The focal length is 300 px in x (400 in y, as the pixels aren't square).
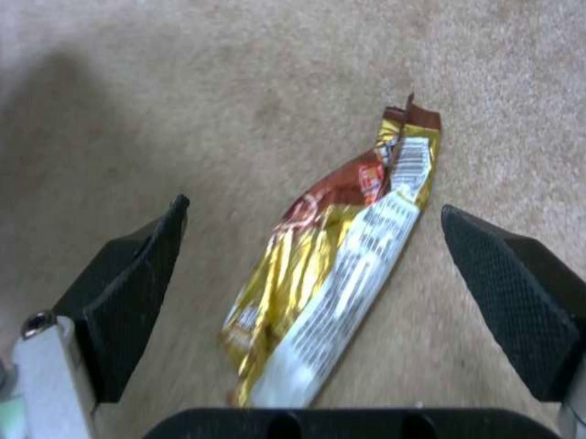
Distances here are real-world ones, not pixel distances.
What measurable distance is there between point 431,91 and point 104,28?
1.058 feet

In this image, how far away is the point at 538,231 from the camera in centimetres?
19.5

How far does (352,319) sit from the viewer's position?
0.584 ft

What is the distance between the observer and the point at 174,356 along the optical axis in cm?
20.6

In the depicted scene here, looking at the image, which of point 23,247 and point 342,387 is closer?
point 342,387

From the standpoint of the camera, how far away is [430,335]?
0.186 metres

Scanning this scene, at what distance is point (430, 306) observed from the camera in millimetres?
190

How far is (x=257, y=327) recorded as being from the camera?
171mm

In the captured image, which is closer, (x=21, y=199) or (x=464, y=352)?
(x=464, y=352)

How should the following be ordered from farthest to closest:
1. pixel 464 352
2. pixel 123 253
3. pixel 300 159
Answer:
1. pixel 300 159
2. pixel 464 352
3. pixel 123 253

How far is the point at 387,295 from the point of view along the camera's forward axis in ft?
0.640

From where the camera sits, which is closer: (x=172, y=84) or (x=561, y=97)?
(x=561, y=97)

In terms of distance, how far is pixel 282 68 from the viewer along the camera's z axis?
255 mm

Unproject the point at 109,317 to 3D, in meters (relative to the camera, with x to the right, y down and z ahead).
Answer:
(-0.045, 0.018, 0.072)

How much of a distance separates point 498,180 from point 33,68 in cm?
44.0

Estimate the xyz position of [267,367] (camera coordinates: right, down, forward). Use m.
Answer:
(-0.015, 0.064, 0.169)

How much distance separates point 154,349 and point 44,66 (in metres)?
0.267

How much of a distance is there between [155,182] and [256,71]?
111mm

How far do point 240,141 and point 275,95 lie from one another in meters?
0.042

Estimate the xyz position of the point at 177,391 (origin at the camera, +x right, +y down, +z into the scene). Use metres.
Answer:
(-0.078, 0.088, 0.199)

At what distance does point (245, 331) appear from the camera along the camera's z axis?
17.3cm

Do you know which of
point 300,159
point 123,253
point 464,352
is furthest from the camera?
point 300,159

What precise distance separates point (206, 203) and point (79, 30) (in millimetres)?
228
